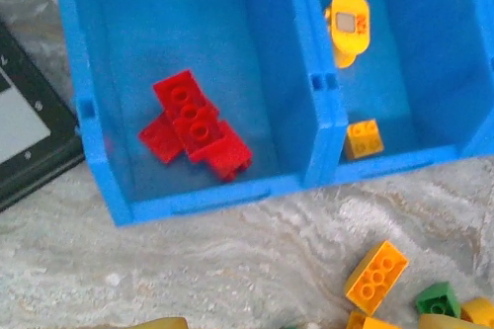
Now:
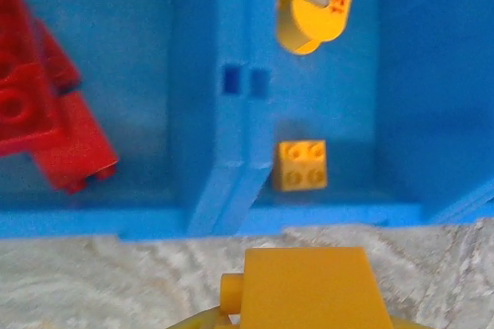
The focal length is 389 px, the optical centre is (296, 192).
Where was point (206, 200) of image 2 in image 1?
[315, 154]
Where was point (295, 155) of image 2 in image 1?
[358, 132]
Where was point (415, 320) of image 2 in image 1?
[480, 243]
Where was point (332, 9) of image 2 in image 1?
[358, 32]
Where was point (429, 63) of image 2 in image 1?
[434, 48]
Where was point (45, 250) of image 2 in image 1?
[217, 223]
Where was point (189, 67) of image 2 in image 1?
[284, 88]
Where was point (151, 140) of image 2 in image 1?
[264, 144]
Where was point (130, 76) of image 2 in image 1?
[244, 107]
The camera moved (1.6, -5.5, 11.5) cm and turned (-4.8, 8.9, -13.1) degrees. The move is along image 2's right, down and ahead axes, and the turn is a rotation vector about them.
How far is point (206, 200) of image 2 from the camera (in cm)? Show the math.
Match in image 1: (315, 154)
Lens distortion: small
Without the rotation = (315, 154) rotated by (4.8, -8.9, 13.1) degrees = (267, 119)
Shift in y = 119 − 200 = -81 px
Pixels from centre = 119 − 192 = -73 px
Depth = (focal length × move down − pixels from centre × move ahead) / shift = (389 × (-5.5) − (-73) × 11.5) / (-81) = (-2139.5 − (-839.5)) / (-81) = -1300 / (-81) = 16.0 cm
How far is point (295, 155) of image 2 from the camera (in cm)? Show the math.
Match in image 1: (358, 132)
Lens distortion: small
Without the rotation = (358, 132) rotated by (4.8, -8.9, 13.1) degrees = (314, 108)
Shift in y = 108 − 155 = -47 px
Pixels from centre = 108 − 192 = -84 px
Depth = (focal length × move down − pixels from centre × move ahead) / shift = (389 × (-5.5) − (-84) × 11.5) / (-47) = (-2139.5 − (-966)) / (-47) = -1173.5 / (-47) = 25.0 cm
